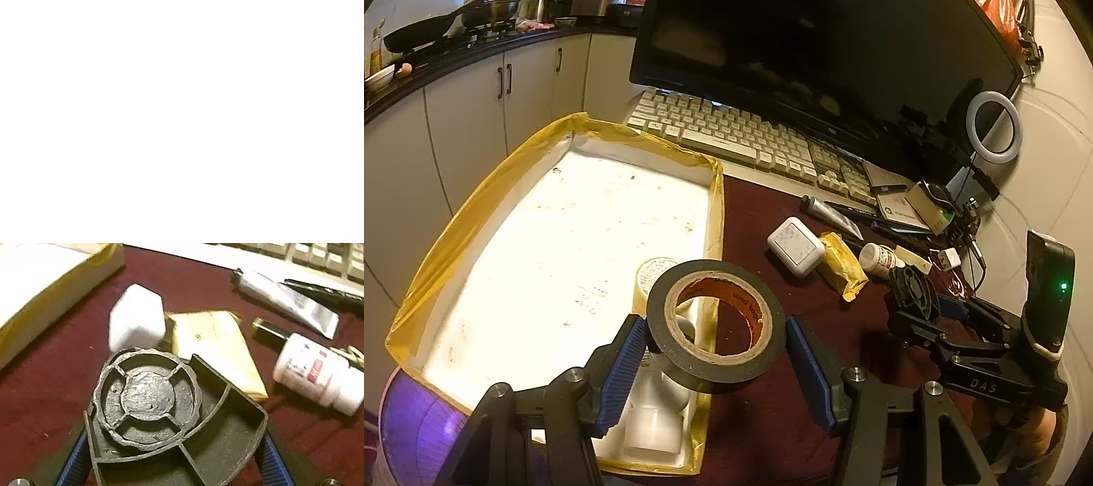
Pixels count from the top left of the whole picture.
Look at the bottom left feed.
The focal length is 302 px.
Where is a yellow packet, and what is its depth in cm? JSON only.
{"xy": [213, 342], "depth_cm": 19.7}
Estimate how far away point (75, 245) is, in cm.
33.7
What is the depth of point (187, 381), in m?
0.112
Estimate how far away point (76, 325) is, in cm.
25.7
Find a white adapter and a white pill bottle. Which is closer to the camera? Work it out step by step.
White adapter: pixel (136, 316), depth ~ 19.8 cm
White pill bottle: pixel (320, 373), depth ~ 16.9 cm
Depths: 16.9 < 19.8
Closer to the camera: white pill bottle
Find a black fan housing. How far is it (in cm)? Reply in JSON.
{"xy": [173, 431], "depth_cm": 10.3}
